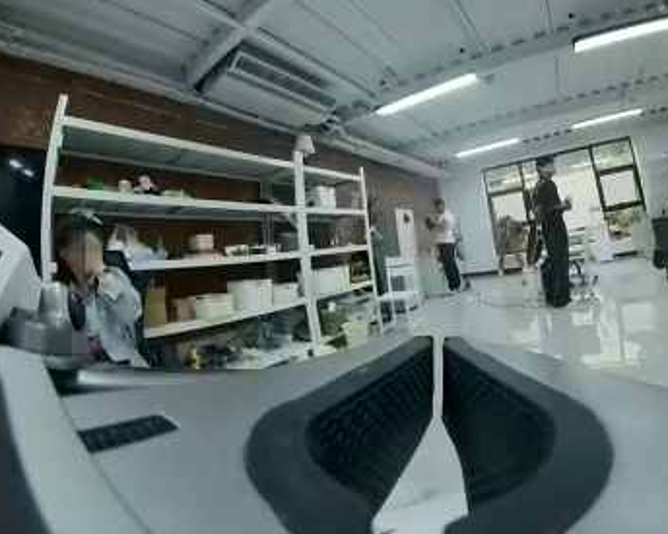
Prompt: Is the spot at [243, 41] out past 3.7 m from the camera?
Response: no

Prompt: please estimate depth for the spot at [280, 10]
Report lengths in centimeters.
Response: 193.5 cm

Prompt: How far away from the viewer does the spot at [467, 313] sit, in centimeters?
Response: 367.0 cm

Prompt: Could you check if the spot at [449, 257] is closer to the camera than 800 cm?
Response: yes

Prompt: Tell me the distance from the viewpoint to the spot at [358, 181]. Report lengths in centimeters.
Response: 391.0 cm

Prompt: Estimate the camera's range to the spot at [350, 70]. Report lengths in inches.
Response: 110.4 in

